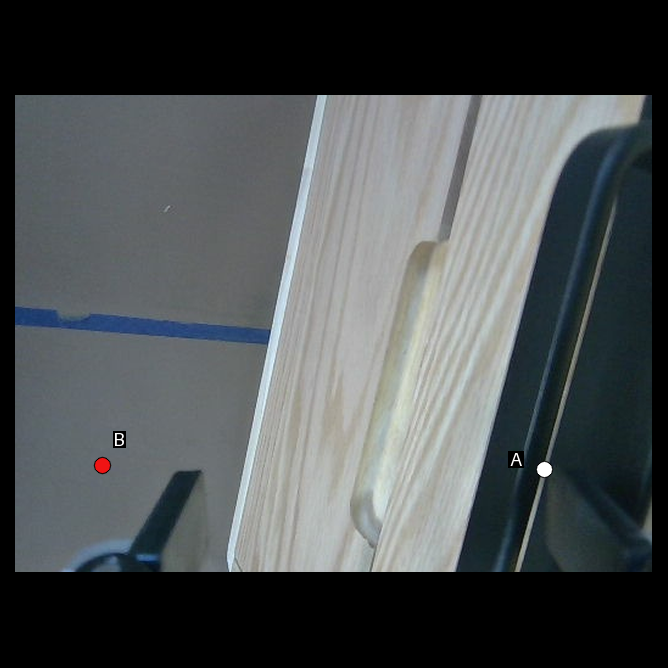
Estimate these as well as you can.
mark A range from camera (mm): 132
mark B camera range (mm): 340
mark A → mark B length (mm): 284
